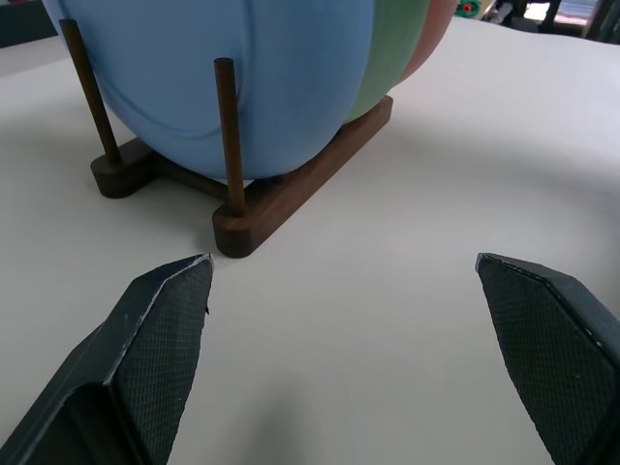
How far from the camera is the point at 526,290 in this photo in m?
0.079

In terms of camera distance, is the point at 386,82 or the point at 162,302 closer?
the point at 162,302

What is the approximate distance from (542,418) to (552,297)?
0.024 meters

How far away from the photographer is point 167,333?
0.236 feet

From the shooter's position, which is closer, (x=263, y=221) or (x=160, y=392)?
(x=160, y=392)

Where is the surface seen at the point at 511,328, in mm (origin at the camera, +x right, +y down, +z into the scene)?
(45, 21, 85)

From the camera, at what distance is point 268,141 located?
0.184m

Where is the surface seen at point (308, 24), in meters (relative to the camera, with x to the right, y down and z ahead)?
(-0.001, -0.078, 0.141)

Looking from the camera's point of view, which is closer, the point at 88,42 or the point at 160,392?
the point at 160,392

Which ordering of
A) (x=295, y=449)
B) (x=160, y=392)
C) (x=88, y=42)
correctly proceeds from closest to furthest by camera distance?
(x=160, y=392) < (x=295, y=449) < (x=88, y=42)

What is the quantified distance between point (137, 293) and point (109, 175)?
193 mm

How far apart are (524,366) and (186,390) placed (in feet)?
0.236

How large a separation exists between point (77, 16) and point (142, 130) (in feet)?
0.202

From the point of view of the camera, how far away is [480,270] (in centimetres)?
10.1

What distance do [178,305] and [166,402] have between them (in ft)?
0.061

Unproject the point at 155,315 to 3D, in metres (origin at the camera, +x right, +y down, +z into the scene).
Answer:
(-0.028, 0.015, 0.068)

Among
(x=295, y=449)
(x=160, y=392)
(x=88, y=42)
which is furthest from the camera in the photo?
(x=88, y=42)

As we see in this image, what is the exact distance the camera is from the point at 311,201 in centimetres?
25.0

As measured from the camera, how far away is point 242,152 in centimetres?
19.1

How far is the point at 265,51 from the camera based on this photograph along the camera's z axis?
5.89 inches

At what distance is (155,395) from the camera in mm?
66

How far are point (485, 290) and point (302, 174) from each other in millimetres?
163

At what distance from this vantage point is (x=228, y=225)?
0.200 metres
